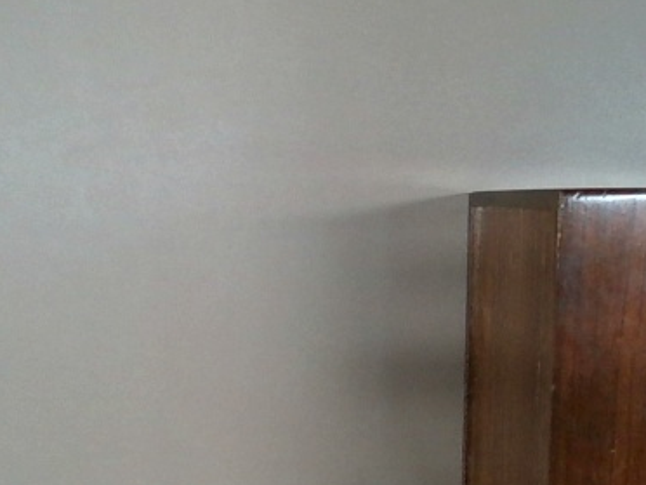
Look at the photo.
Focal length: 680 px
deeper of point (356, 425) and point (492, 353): point (356, 425)
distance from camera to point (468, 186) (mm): 597
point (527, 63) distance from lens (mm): 593
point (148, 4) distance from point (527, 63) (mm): 326
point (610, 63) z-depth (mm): 594
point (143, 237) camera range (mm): 592
